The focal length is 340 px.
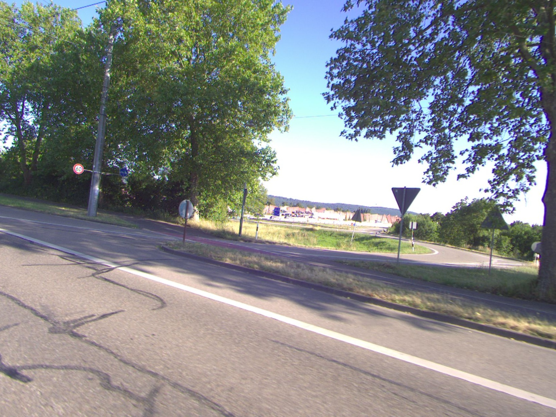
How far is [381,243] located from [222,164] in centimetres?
3577

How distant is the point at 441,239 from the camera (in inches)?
2940

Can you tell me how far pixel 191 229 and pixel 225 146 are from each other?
5.98 metres

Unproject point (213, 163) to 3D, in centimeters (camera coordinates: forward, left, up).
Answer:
(2551, 474, 315)

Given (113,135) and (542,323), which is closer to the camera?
(542,323)

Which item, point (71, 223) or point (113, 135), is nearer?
point (71, 223)

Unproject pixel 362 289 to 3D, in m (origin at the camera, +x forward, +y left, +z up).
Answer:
(7.43, -1.85, -1.71)

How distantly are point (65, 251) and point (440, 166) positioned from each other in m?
13.0

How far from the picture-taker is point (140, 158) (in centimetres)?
2289

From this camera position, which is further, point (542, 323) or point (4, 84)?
point (4, 84)

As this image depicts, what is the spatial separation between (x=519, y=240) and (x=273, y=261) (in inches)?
2088

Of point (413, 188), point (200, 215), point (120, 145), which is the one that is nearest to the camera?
point (413, 188)

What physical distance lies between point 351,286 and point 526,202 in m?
7.98

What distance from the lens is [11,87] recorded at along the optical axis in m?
32.7

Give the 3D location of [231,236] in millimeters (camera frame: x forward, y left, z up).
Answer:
(21328, 2853, -1662)

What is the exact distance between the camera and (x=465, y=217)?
5737 centimetres

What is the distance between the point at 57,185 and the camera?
115ft

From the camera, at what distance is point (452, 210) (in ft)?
231

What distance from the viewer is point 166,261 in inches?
350

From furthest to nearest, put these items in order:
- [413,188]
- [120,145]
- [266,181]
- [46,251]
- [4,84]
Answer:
[4,84] > [120,145] > [266,181] > [413,188] > [46,251]

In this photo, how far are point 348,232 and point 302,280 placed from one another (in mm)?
70506

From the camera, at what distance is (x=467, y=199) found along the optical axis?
2620 inches

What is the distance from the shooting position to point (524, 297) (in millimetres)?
9225
